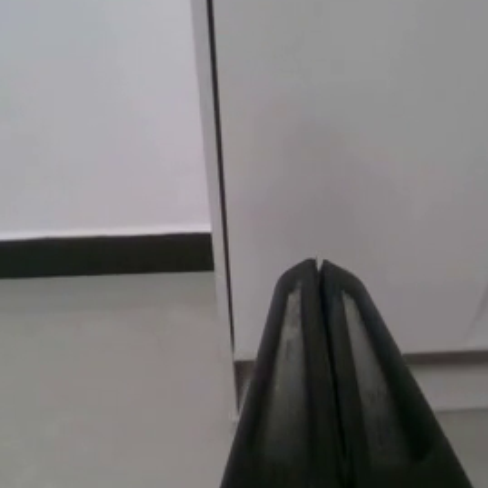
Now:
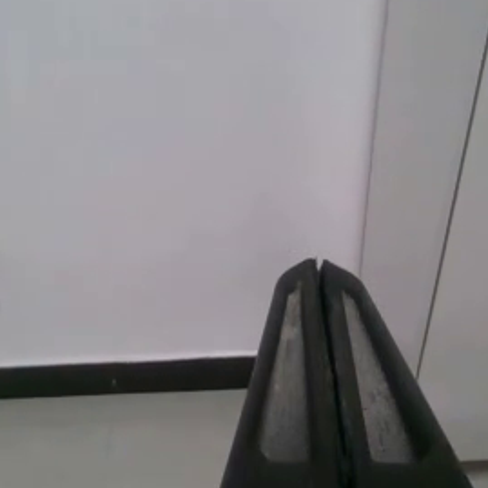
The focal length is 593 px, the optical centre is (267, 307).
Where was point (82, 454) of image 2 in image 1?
out of view
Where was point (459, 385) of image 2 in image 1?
[284, 259]
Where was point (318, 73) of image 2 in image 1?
out of view
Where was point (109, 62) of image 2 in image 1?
out of view
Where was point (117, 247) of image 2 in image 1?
out of view
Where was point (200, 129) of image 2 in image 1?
out of view
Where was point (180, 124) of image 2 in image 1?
out of view
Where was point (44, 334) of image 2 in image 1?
out of view
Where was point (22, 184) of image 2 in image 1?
out of view
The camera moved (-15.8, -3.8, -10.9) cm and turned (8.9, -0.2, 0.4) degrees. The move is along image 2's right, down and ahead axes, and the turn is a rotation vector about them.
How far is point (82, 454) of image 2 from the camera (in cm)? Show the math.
In image 1: out of view, so can't triangulate
Depth ~ 71.6 cm
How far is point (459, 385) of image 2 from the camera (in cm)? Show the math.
In image 1: (284, 259)
Lens distortion: small
Corrected for the turn = (284, 259) rotated by (-8.9, 0.2, -0.4) degrees = (286, 351)
Parallax in x = 286 - 459 = -173 px
Pixels from centre = 286 - 267 = 19 px
Depth = (focal length * move right - pixels from centre * move ahead) / parallax = (593 * (-15.8) - 19 * (-10.9)) / (-173) = (-9369.4 - (-207.1)) / (-173) = -9162.3 / (-173) = 53.0 cm
